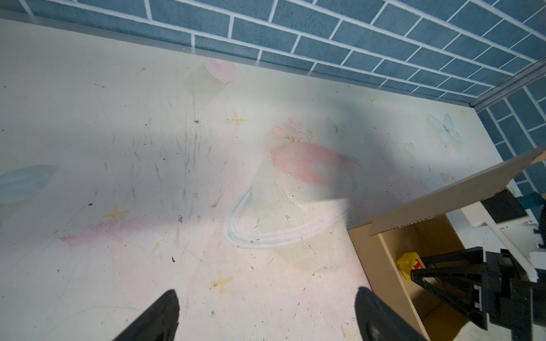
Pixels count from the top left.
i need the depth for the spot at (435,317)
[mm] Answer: It's roughly 287 mm from the lens.
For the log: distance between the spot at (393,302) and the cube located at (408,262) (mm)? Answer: ~79 mm
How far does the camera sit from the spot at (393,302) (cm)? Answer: Its depth is about 24.9 cm.
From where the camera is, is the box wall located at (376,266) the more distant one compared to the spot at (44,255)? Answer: yes
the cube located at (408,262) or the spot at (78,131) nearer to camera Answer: Pretty sure it's the spot at (78,131).
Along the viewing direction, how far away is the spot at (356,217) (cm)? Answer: I'd estimate 31.7 cm.
